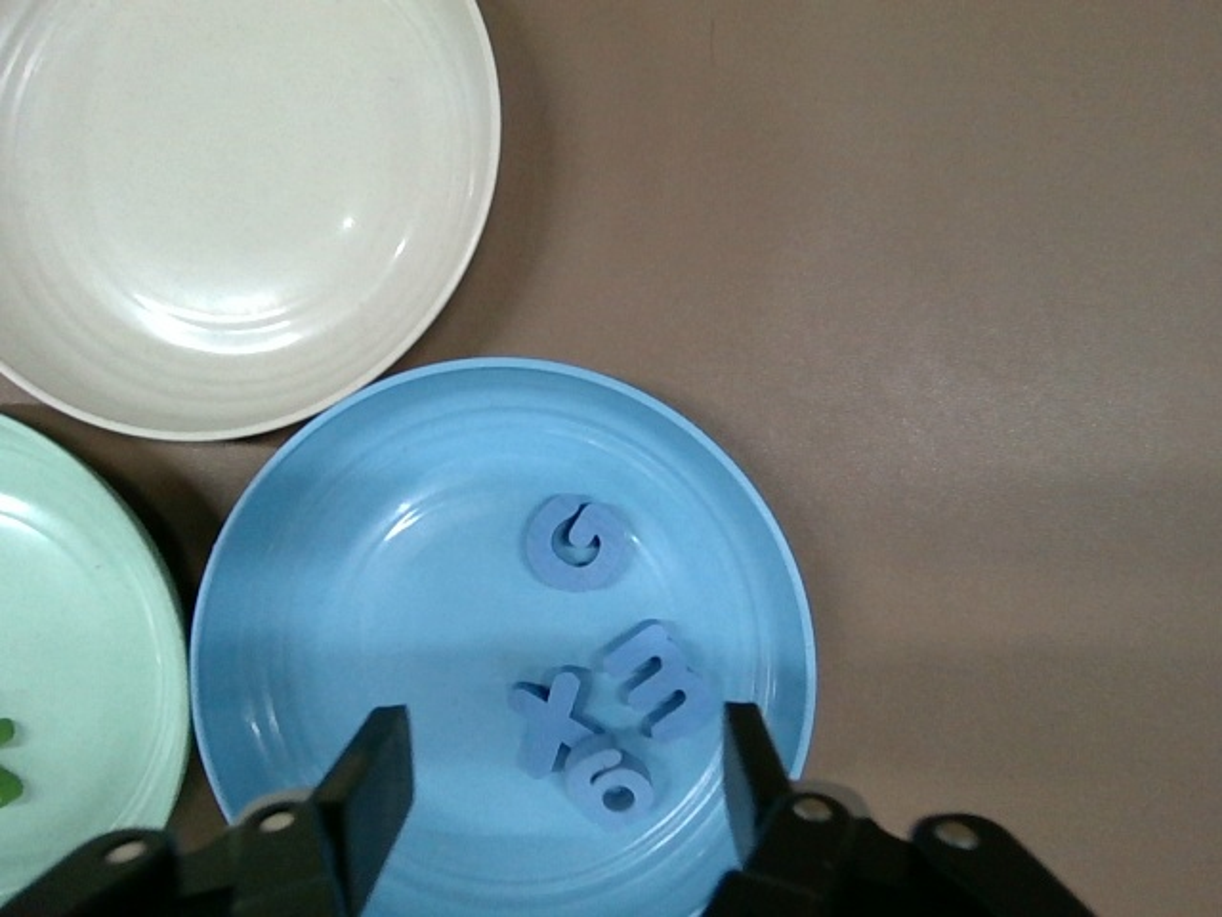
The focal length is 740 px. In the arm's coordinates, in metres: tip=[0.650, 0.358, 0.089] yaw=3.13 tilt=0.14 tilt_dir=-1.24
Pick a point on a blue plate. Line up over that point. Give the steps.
Blue plate: pixel (371, 581)
Spot straight below the gripper: (593, 639)
Gap right in the image ≈ -0.076 m
Gap up in the image ≈ 0.021 m
Image right, in the arm's axes = (cos(yaw), sin(yaw)) = (cos(3.13), sin(3.13)) = (-1.000, 0.012)
Image up, in the arm's axes = (-sin(yaw), cos(yaw)) = (-0.012, -1.000)
Move = gap right × image right + gap up × image up = -0.076 × (-1.000, 0.012) + 0.021 × (-0.012, -1.000) = (0.076, -0.022) m
Target = tip + move = (0.650, 0.358) + (0.076, -0.022) = (0.726, 0.336) m
Length of the move = √(0.076² + (-0.022)²) = 0.079 m
Lined up before the move (within 0.02 m)? 0.079 ≥ 0.02, so no
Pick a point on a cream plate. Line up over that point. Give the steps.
Cream plate: pixel (249, 186)
Spot straight below the gripper: (593, 639)
Gap right in the image ≈ -0.119 m
Gap up in the image ≈ 0.160 m
Image right, in the arm's axes = (cos(yaw), sin(yaw)) = (cos(3.13), sin(3.13)) = (-1.000, 0.012)
Image up, in the arm's axes = (-sin(yaw), cos(yaw)) = (-0.012, -1.000)
Move = gap right × image right + gap up × image up = -0.119 × (-1.000, 0.012) + 0.160 × (-0.012, -1.000) = (0.117, -0.161) m
Target = tip + move = (0.650, 0.358) + (0.117, -0.161) = (0.767, 0.197) m
Length of the move = √(0.117² + (-0.161)²) = 0.199 m
Lined up before the move (within 0.02 m)? 0.199 ≥ 0.02, so no
